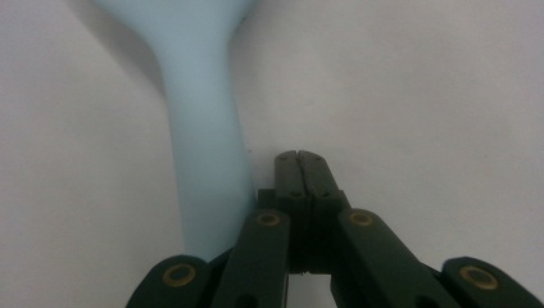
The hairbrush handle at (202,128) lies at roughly 7.8 centimetres from the camera.
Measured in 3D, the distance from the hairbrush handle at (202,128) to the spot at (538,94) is 15.5 centimetres.
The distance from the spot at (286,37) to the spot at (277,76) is 1.7 centimetres.
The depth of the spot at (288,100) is 11.8 centimetres.
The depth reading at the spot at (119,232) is 11.3 centimetres.
